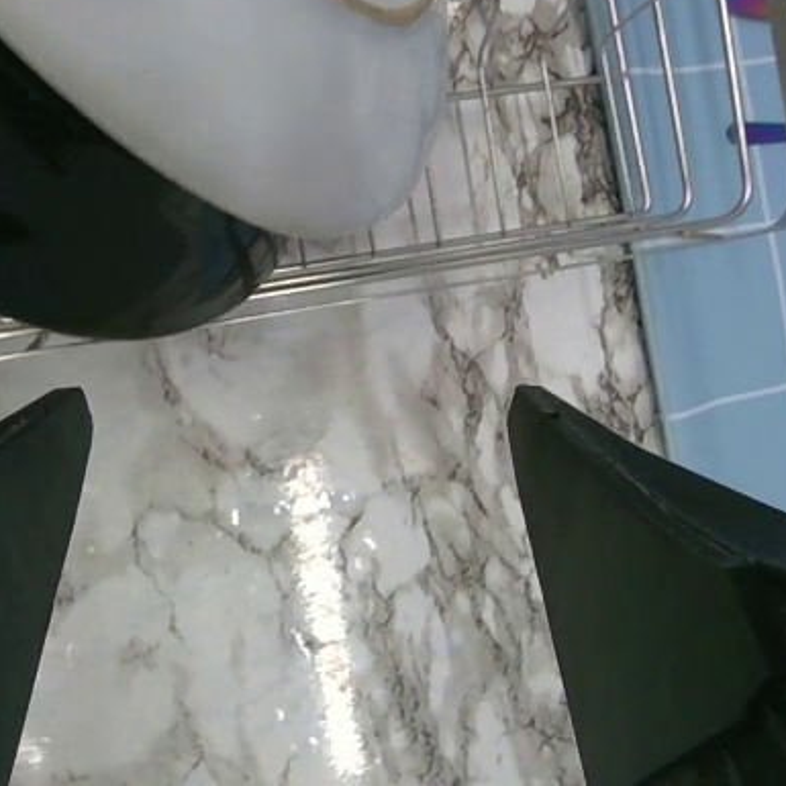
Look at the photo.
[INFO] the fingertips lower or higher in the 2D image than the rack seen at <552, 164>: lower
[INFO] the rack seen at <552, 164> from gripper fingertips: 0.274 metres
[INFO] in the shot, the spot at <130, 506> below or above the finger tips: below
